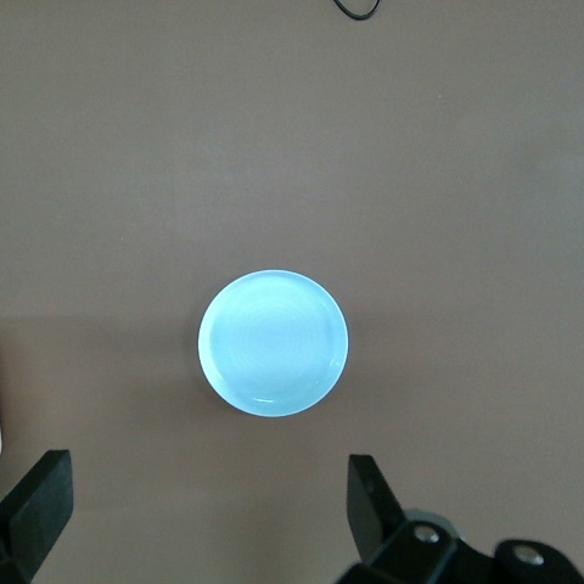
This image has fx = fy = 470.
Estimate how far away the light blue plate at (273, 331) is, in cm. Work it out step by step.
True size ≈ 18.4 cm
Edge pixels: (220, 396), (325, 291)
Apparent size = √((325 − 220)² + (396 − 291)²) = 148 px
Depth = focal length × true size / apparent size = 470 × 18.4 / 148 = 58.4 cm
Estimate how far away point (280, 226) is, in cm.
58.2
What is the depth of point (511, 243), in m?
0.588
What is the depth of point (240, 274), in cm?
58.8
